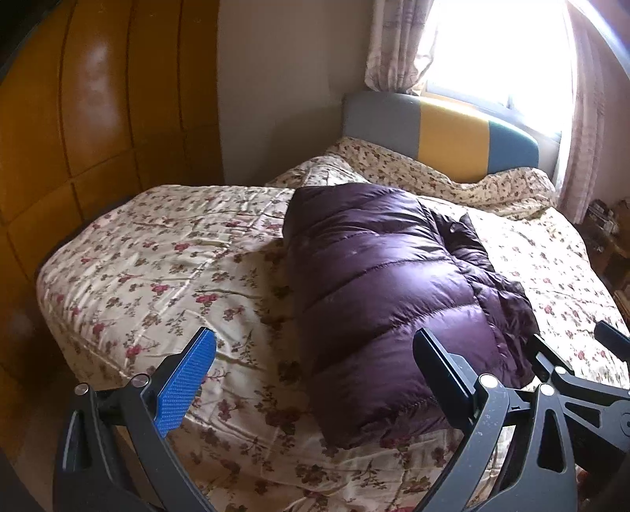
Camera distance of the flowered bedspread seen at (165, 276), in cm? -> Approx. 35.7cm.
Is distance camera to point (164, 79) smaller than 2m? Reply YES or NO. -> YES.
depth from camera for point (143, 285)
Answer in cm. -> Approx. 33.9cm.
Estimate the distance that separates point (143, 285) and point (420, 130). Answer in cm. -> Approx. 118.4cm.
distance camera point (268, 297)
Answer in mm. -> Approx. 327mm.
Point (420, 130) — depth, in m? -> Approx. 0.936m.
